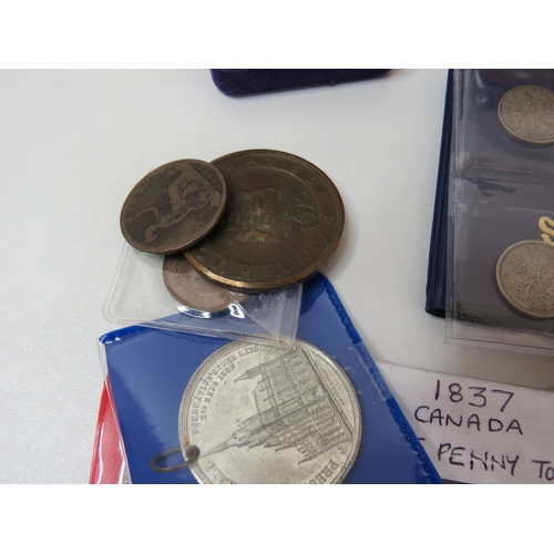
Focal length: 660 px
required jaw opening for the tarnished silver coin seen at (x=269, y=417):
0.046 metres
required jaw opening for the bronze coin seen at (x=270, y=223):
0.043 metres
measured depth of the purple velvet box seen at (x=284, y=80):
0.229 metres
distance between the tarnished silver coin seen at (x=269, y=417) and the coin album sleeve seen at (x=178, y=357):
0.029 metres
